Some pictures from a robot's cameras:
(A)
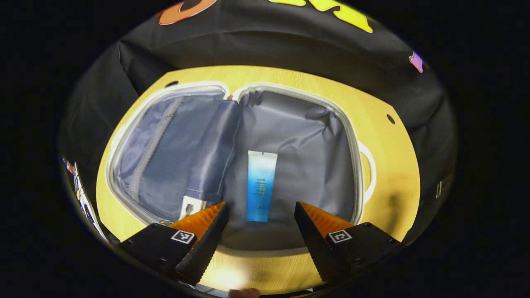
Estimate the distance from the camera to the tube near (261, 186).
6.7 inches
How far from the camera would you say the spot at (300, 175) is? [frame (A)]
7.9 inches
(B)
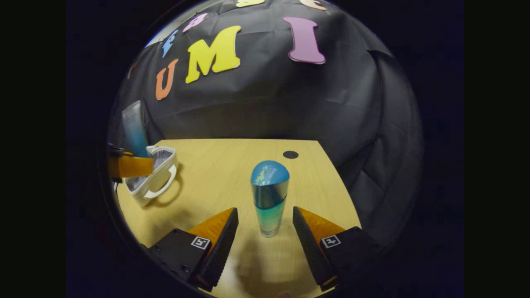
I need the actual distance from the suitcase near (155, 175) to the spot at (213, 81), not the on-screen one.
21.6 inches
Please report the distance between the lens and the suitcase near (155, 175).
12.2 inches
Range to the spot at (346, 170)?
30.1 inches
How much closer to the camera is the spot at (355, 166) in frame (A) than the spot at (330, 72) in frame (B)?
11.1 inches
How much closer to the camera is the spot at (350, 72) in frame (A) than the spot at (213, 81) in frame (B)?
8.4 inches
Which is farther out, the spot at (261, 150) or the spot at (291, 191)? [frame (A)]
the spot at (261, 150)
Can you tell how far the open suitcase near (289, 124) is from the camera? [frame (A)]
9.8 inches
